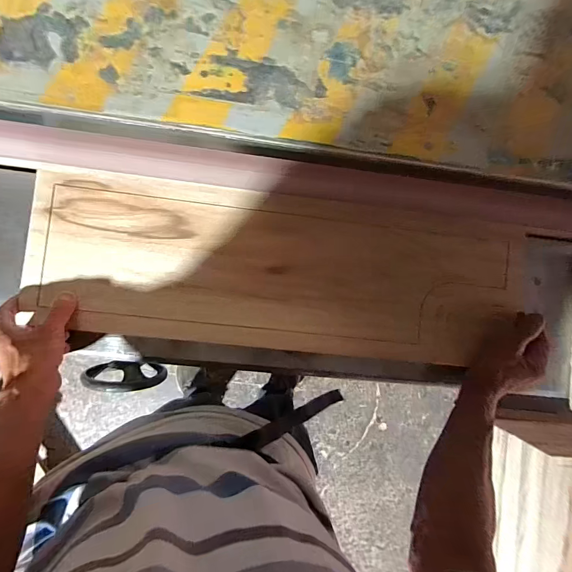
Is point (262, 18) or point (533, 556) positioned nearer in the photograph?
point (262, 18)

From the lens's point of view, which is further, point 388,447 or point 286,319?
point 388,447

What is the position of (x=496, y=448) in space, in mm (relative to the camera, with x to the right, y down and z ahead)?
(643, 497, 1017)

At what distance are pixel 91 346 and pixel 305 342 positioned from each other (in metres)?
0.297

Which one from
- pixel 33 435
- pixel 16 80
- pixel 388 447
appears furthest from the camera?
pixel 388 447

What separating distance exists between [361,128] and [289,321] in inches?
10.40

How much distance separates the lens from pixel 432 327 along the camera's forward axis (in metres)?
0.474

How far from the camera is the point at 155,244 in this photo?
0.456m

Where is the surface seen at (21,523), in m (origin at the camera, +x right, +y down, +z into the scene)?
(-0.251, 0.225, 0.315)

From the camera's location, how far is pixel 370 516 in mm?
1221

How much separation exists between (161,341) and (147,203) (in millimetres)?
192

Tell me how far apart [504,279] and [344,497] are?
1.087m

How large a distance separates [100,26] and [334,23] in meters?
0.218

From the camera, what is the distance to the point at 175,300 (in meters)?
0.449

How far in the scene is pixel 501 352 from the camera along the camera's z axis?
44.9cm

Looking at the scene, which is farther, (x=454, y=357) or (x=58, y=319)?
(x=454, y=357)

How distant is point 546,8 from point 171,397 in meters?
1.279

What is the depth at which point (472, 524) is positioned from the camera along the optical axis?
35.4 centimetres

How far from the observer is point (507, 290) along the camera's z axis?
0.489 meters

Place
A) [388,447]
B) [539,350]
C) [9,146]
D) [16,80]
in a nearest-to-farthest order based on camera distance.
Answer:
[16,80]
[9,146]
[539,350]
[388,447]

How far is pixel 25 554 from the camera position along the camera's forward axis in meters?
0.332

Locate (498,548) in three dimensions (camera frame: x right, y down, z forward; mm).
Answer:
(613, 757, 960)

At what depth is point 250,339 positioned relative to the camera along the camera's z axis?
0.462m
